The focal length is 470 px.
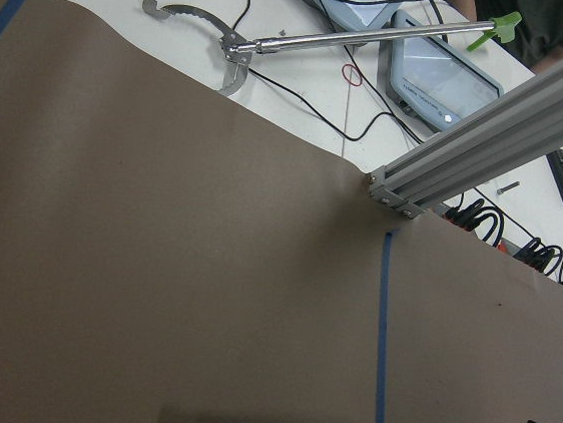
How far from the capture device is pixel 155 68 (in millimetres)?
410

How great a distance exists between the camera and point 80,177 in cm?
33.7

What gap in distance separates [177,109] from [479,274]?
0.403 metres

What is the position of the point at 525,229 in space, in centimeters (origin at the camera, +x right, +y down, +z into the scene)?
(44.9, 3.2, 86.9)

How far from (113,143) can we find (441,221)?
1.270 ft

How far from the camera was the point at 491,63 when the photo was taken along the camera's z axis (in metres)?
1.082

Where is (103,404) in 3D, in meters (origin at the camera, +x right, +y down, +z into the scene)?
(-0.113, 0.122, 0.293)

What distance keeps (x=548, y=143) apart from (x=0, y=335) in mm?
429

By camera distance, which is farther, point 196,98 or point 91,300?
point 196,98

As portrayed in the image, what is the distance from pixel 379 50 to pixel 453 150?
18.62 inches

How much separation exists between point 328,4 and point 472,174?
1.414 ft

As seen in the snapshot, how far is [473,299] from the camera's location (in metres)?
0.544

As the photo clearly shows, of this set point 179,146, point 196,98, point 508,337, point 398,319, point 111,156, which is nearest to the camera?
point 111,156

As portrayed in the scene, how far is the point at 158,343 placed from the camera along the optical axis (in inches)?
12.82

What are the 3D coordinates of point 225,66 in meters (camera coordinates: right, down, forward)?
(-0.073, -0.190, 0.606)

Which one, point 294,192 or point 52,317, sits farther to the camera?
point 294,192

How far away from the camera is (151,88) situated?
15.76 inches

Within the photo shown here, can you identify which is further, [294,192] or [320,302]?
[294,192]

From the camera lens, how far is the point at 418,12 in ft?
3.134

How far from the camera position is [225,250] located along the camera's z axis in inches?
15.10

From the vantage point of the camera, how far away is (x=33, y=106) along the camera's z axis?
33.6 centimetres

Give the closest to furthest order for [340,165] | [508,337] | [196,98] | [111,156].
1. [111,156]
2. [196,98]
3. [340,165]
4. [508,337]

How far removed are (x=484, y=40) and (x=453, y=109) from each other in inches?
12.16
